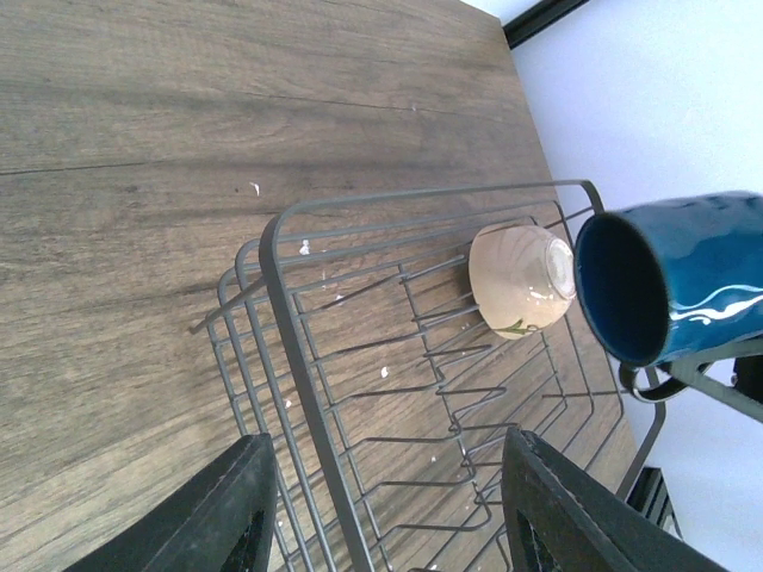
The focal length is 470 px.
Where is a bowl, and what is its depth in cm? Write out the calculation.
Pixel: (520, 265)
Edges: (518, 225), (525, 334)
Span in pixels = sqrt((525 - 518)^2 + (334 - 225)^2) = 109 px
True span ≈ 10.2 cm
Depth = focal length * true span / span in pixels = 470 * 10.2 / 109 = 44.0 cm
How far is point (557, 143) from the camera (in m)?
0.734
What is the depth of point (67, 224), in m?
0.229
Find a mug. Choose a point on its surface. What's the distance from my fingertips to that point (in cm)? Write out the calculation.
Where the fingertips would meet: at (389, 460), depth ≈ 9.5 cm
Mug: at (669, 271), depth ≈ 22.5 cm
Forward = object depth - fingertip depth = 22.5 - 9.5 = 13.0 cm
Right of the fingertips ≈ 13.7 cm
Down from the fingertips ≈ -4.4 cm
Straight-line distance = sqrt(forward^2 + right^2 + down^2) = sqrt(13.0^2 + 13.7^2 + (-4.4)^2) = 19.4 cm
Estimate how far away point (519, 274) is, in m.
0.411
